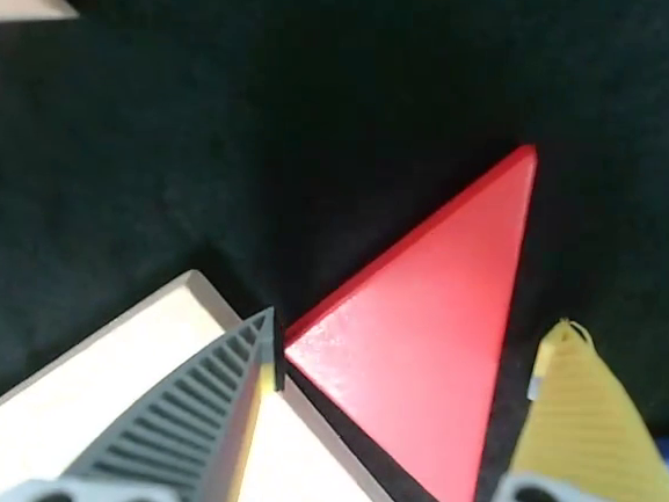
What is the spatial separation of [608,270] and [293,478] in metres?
0.095

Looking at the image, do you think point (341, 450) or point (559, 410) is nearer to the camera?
point (559, 410)

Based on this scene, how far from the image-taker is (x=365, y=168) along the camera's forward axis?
0.362 feet

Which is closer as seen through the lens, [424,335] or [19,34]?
[19,34]

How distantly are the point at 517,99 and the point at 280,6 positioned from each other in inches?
1.90

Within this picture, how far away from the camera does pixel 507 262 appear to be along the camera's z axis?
116 millimetres

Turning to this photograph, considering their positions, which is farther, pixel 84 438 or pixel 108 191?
pixel 84 438

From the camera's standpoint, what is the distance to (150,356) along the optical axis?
13.1 centimetres

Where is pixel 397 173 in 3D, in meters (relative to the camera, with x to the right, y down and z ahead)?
(0.013, -0.016, 0.110)

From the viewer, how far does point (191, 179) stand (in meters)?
0.112

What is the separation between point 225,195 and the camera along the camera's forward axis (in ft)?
0.372

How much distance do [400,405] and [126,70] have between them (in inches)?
3.88

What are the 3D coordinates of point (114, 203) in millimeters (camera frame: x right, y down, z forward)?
(-49, -11, 115)

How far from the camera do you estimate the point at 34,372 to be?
139 mm

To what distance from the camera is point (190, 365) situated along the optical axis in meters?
0.103

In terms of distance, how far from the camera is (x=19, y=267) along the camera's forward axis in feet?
0.405

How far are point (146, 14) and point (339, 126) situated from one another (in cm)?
4.2

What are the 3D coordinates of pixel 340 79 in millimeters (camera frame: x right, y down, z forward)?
(1, -34, 103)

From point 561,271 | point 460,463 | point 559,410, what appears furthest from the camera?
point 460,463

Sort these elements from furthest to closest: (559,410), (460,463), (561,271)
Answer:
(460,463), (561,271), (559,410)

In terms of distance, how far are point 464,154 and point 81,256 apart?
89mm

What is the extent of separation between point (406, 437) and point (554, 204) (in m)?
0.068

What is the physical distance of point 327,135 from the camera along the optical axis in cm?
10.7
